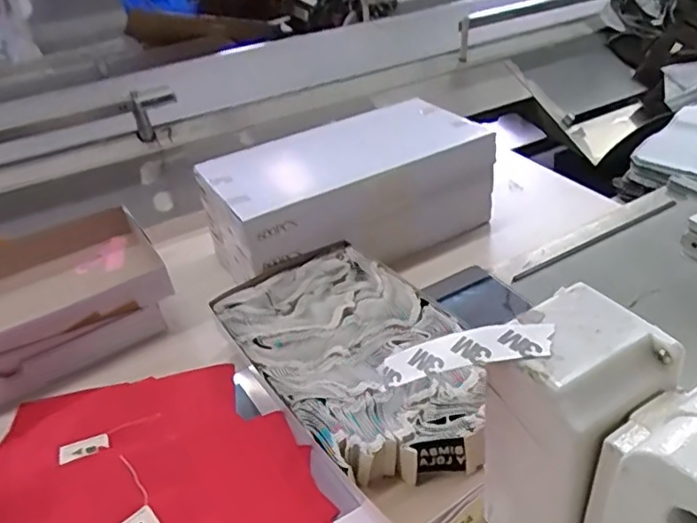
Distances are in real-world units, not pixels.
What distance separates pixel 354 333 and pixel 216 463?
0.15 metres

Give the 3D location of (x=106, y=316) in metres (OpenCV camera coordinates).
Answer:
(-0.229, 0.053, 0.583)

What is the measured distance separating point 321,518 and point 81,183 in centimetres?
91.0

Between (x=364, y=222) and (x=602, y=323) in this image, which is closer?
(x=602, y=323)

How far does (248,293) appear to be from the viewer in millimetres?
584

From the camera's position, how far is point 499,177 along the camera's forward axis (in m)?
0.82

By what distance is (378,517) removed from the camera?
0.41 meters

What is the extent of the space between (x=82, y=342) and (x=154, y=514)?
0.23 m

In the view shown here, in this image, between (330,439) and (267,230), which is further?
(267,230)

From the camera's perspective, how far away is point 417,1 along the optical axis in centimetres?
220.7

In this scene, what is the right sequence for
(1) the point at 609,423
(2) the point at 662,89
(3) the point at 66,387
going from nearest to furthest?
(1) the point at 609,423 < (3) the point at 66,387 < (2) the point at 662,89

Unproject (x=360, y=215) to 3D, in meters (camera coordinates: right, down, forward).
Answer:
(0.013, -0.048, 0.628)

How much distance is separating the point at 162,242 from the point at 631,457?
0.69m

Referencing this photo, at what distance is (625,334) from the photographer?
0.19m

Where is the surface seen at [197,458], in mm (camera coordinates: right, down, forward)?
(-113, 148, 457)

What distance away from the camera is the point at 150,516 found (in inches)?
16.30

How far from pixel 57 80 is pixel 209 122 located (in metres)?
0.47

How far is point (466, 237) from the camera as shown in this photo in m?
0.72

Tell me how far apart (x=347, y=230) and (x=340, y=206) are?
0.104ft

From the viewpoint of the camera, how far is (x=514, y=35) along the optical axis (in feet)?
4.89

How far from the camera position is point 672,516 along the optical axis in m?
0.15

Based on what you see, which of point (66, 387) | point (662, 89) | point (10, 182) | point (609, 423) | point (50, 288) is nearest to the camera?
point (609, 423)

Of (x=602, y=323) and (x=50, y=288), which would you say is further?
(x=50, y=288)
